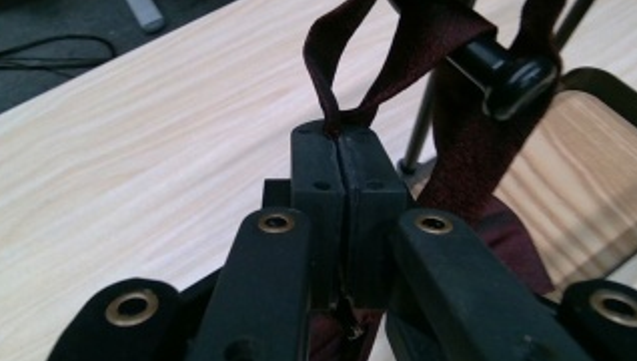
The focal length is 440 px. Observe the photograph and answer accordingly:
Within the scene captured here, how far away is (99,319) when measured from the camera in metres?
0.058

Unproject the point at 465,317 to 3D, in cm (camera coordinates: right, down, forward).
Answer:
(1.9, 1.8, 5.7)

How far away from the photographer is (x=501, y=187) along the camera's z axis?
26.4 centimetres

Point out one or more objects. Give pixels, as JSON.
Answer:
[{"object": "knobbed peg", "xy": [515, 85]}]

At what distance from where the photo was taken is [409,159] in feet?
0.786

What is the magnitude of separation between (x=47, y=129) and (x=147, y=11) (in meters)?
1.105

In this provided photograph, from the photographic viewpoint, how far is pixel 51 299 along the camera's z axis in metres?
0.253

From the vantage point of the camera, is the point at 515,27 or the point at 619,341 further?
the point at 515,27

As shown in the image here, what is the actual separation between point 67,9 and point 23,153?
52.51 inches

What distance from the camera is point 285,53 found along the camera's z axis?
34.0cm

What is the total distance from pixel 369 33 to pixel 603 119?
0.570 feet

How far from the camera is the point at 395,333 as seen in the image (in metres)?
0.082

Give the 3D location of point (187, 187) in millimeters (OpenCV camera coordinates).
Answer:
(-87, 5, 286)

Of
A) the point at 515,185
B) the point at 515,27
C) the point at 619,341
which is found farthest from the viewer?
the point at 515,27

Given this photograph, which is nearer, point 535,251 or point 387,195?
point 387,195

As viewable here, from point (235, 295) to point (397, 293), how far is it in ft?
0.114

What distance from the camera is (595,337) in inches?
2.26

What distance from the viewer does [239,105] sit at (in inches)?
12.47
